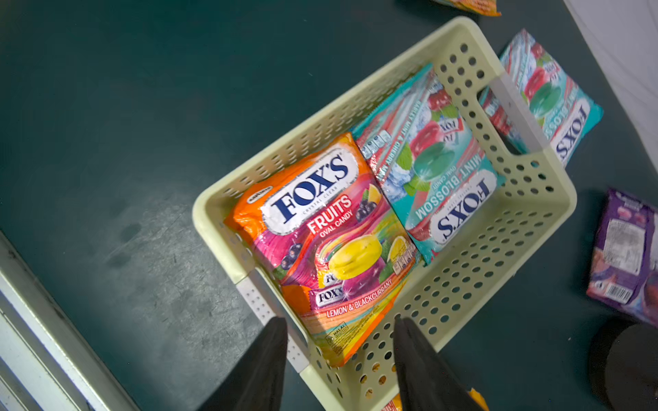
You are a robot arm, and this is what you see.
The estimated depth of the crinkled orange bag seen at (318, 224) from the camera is 18.3 cm.
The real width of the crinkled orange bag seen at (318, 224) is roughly 11.5 cm.
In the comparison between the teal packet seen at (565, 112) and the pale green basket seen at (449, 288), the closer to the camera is the pale green basket.
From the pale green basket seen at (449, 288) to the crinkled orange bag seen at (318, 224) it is 16.7 cm.
